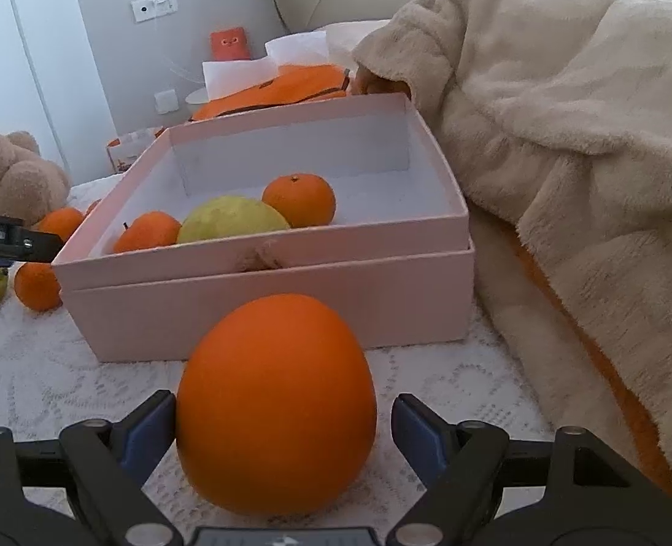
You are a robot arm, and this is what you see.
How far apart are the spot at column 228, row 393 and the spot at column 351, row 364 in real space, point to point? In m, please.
0.033
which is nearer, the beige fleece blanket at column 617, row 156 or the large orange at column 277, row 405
large orange
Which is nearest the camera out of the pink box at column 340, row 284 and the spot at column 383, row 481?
spot at column 383, row 481
